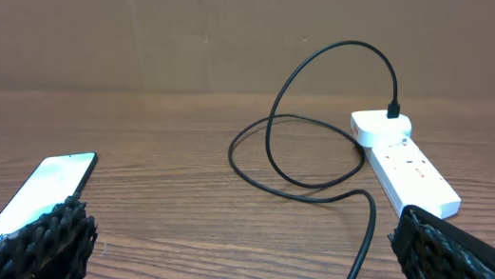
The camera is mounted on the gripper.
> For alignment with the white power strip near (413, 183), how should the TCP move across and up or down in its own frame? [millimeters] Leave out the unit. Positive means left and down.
[-179, 145]
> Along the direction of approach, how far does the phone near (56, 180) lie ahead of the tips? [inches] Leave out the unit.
9.6
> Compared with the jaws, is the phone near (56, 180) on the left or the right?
left
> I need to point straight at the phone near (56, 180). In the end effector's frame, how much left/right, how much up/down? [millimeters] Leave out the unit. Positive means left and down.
[249, 178]
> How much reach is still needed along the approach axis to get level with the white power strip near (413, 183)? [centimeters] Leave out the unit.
20.0
